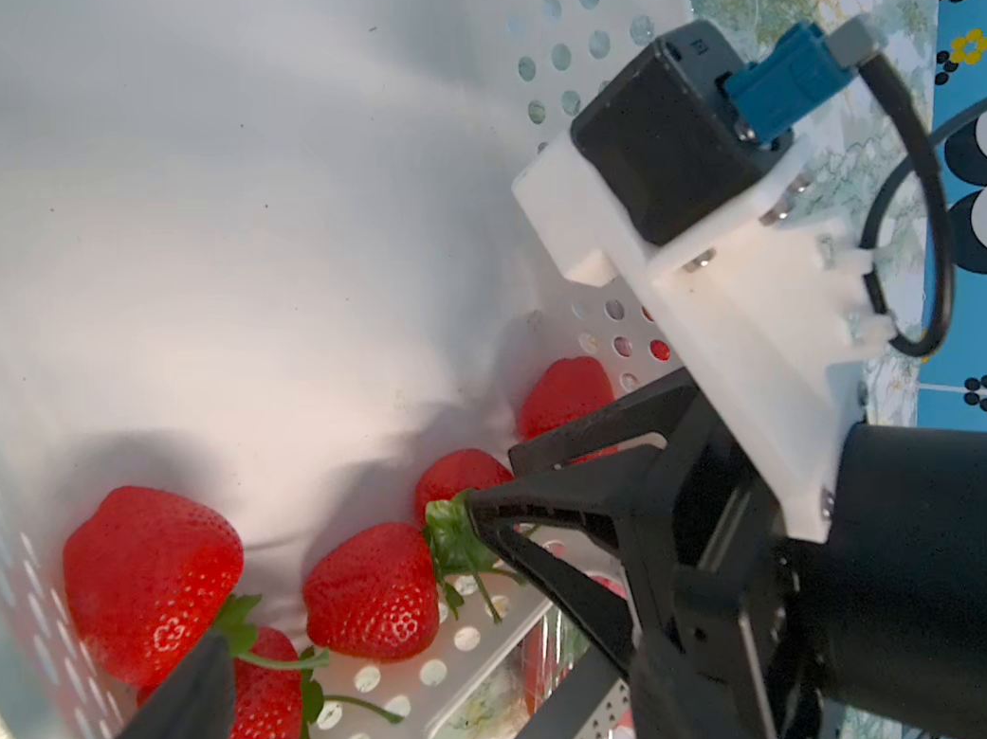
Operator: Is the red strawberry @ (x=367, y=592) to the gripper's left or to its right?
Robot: left
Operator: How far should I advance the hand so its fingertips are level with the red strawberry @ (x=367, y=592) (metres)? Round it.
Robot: 0.07 m
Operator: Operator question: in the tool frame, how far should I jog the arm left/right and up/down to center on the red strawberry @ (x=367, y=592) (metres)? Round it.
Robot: 0.02 m to the left, 0.07 m down
